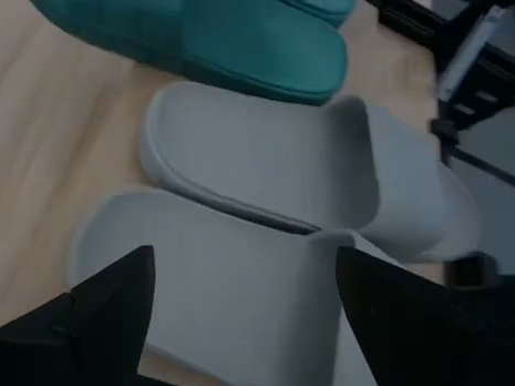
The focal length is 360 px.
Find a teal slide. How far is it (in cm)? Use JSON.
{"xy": [249, 46], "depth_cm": 26.7}
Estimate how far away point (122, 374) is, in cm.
8.0
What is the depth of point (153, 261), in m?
0.10
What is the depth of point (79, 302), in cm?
7.0
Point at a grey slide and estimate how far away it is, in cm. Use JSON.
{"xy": [249, 322], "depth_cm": 19.6}
